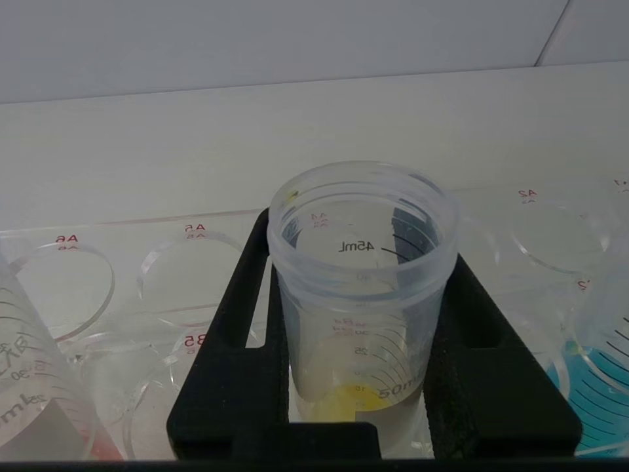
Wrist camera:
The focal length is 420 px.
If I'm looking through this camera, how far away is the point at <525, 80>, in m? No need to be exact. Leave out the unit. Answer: 0.30
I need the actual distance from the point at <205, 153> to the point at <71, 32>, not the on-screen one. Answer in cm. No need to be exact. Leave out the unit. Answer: 11
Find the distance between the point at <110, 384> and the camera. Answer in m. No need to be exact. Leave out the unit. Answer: 0.16
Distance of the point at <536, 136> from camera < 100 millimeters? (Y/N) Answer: N.
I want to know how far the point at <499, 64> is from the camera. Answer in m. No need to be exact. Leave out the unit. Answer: 0.31
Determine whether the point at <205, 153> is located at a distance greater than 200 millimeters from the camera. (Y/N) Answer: Y.
